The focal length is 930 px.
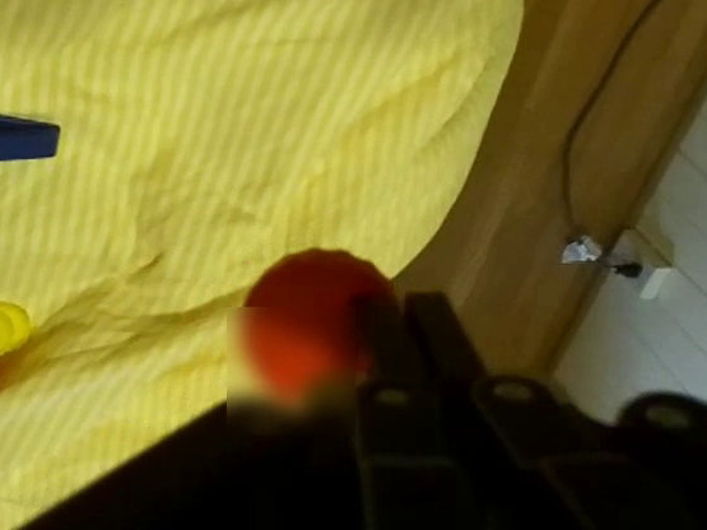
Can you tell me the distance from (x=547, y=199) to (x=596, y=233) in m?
0.16

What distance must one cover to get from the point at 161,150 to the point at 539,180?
4.314 feet

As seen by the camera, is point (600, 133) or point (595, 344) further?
point (595, 344)

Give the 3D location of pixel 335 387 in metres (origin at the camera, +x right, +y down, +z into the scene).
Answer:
(-0.003, 0.022, 0.166)

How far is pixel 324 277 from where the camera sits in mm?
170

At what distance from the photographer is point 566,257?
1.84 m

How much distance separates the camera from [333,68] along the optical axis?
0.42 meters

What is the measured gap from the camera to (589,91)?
1.60 metres

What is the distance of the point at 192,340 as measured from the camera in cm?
47.9

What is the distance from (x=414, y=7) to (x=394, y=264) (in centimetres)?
16.9

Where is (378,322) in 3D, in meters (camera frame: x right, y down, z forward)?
(0.004, 0.009, 0.155)

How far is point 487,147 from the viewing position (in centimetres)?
159.9

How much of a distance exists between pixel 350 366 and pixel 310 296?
1.5 centimetres

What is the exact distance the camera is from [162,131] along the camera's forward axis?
443 millimetres

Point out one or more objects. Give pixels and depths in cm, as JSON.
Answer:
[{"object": "orange disc", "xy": [308, 305], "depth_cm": 16.9}]

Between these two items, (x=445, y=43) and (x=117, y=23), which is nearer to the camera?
(x=117, y=23)

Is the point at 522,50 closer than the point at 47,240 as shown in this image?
No

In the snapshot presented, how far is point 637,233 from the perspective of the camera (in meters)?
1.82
